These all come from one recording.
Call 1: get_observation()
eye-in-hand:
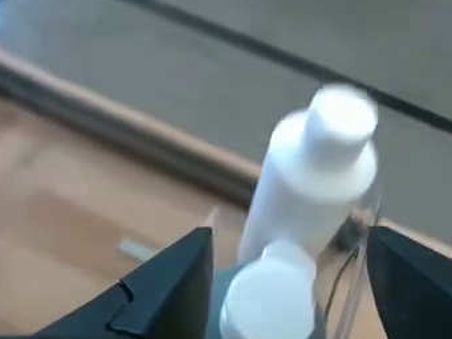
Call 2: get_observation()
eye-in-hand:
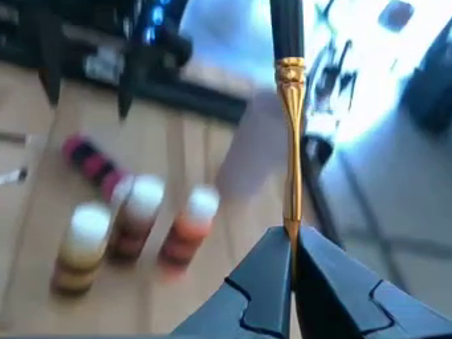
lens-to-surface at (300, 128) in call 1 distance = 19cm
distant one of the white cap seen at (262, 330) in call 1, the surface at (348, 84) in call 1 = the surface at (348, 84) in call 1
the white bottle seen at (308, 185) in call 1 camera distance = 18cm
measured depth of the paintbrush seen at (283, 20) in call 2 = 10cm
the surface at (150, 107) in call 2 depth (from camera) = 63cm
